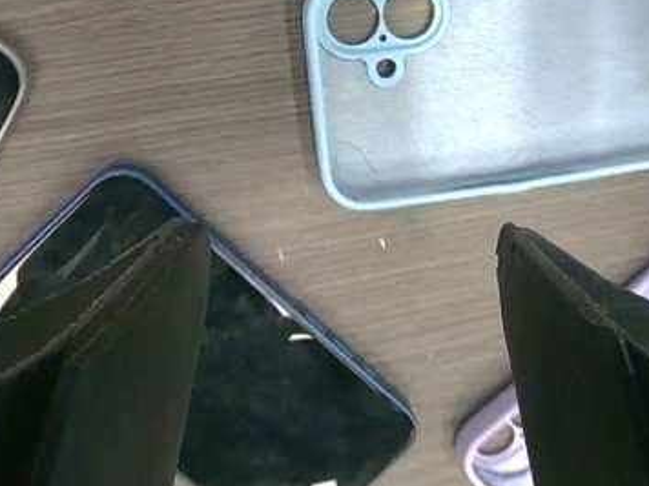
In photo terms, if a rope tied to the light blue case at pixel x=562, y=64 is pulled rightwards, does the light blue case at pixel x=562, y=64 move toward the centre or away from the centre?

Away from the centre

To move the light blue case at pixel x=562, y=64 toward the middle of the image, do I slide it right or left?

Left

